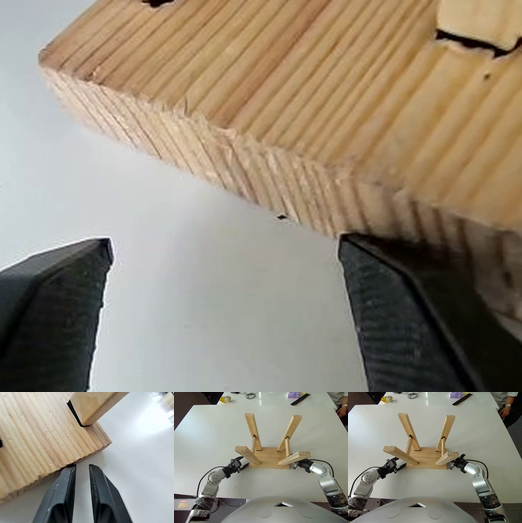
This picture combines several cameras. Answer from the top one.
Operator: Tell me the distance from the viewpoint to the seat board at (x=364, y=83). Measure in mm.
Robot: 106
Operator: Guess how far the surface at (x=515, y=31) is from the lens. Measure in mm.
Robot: 91
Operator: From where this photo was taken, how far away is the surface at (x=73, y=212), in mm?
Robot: 131
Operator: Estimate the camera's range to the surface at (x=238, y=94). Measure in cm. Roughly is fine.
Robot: 11
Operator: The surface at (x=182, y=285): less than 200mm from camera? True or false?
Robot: True.
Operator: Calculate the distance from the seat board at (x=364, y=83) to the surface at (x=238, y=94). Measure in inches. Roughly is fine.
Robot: 1
